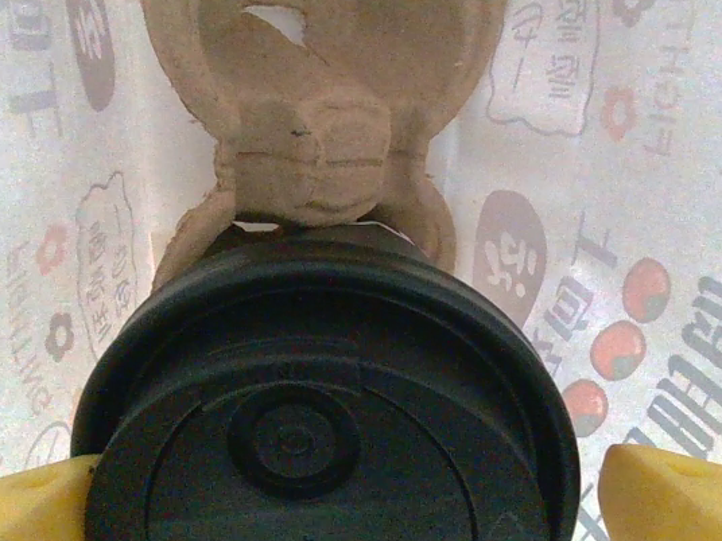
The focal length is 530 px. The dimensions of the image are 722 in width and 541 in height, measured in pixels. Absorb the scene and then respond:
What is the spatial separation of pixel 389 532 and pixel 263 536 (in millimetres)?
20

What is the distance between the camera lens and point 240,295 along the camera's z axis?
8.8cm

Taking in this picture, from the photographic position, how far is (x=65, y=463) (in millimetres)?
83

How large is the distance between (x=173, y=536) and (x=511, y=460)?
53 mm

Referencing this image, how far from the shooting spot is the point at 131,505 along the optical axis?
7.7 centimetres

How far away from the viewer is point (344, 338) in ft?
0.26

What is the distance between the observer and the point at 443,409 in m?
0.07

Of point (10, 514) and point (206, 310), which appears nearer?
point (10, 514)

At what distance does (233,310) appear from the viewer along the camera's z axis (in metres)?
0.09

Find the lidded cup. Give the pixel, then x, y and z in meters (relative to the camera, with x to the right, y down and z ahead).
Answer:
[329, 424], at (-0.005, 0.023, 0.077)

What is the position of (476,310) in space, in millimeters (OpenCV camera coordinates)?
(19, 7, 88)

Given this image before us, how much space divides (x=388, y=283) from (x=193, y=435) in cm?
3.8

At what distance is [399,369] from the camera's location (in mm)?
75

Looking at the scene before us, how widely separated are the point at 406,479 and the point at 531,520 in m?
0.02

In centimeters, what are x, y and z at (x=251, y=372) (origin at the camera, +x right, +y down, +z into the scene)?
(-1.5, 1.4, 7.3)

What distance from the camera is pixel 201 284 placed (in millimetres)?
87
